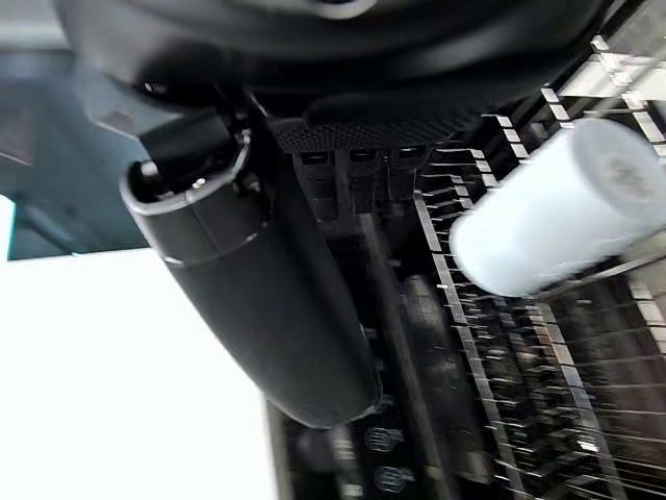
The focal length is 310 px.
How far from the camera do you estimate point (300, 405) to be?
88mm

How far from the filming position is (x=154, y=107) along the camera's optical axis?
4.9cm

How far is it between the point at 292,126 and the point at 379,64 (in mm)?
22

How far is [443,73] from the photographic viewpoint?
0.166 feet

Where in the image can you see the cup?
(562,209)

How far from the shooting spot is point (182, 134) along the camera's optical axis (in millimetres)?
50

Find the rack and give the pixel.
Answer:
(490, 396)

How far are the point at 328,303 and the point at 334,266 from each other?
11 millimetres

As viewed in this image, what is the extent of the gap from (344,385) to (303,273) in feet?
0.131

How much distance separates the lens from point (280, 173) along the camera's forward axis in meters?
0.062

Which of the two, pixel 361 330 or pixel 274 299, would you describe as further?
pixel 361 330

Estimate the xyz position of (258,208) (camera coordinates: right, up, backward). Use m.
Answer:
(-0.013, 0.009, -0.055)

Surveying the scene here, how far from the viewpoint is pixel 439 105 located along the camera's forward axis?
5.9 cm

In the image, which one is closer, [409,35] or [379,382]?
[409,35]

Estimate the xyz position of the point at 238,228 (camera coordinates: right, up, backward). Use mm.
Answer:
(-16, 5, -54)

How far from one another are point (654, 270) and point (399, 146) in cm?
27.7

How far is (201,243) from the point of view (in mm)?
54

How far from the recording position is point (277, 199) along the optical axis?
0.191 feet
